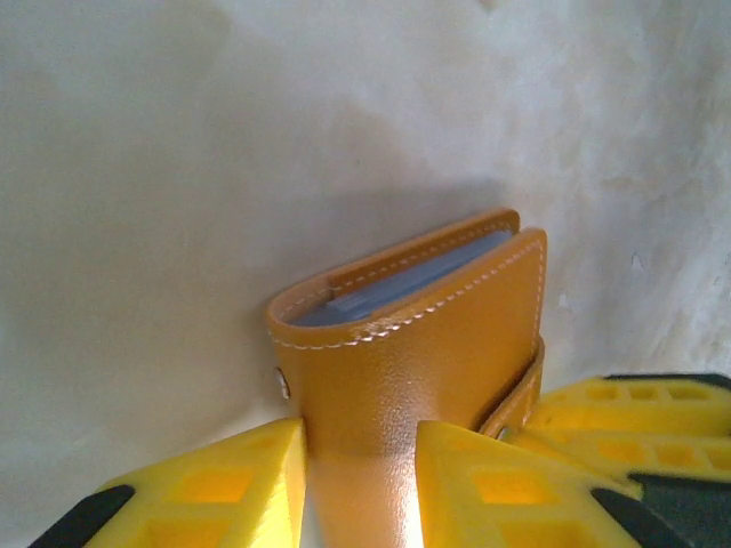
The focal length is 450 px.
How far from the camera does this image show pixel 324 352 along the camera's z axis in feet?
0.266

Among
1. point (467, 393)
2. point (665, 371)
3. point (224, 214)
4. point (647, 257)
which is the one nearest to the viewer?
point (224, 214)

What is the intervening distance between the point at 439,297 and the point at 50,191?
0.070 metres

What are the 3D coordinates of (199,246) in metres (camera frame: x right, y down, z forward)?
(-0.029, -0.006, 0.082)

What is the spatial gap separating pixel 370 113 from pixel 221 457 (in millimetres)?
72

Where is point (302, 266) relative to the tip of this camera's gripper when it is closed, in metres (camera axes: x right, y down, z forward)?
(-0.013, -0.037, 0.002)

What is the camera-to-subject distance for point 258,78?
79 millimetres

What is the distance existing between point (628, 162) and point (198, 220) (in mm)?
155

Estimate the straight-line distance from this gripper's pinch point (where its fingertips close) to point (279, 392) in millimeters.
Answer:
22

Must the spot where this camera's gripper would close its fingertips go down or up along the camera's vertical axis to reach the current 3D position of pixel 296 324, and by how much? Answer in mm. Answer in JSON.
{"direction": "up", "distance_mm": 25}

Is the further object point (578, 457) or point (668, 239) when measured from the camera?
point (668, 239)

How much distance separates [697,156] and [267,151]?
0.661 feet

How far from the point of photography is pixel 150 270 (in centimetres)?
7.9

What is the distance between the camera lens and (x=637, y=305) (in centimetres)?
20.5

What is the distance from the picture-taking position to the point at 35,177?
65 mm

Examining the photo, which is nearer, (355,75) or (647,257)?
(355,75)

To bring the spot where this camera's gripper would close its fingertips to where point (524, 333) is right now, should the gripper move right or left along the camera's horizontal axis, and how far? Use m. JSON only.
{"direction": "right", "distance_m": 0.044}

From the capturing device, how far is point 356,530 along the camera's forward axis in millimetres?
103

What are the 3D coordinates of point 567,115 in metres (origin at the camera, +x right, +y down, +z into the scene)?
(0.062, -0.048, 0.133)

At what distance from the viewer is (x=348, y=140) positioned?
9.4cm

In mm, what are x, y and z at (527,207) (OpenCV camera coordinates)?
(51, -21, 135)

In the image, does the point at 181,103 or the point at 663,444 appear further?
the point at 663,444

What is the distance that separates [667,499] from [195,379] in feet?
0.342

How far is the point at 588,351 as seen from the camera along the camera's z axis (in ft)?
0.624

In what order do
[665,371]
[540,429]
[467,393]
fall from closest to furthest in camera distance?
[467,393] < [540,429] < [665,371]

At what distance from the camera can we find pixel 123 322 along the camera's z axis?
79mm

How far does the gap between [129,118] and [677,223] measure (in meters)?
0.226
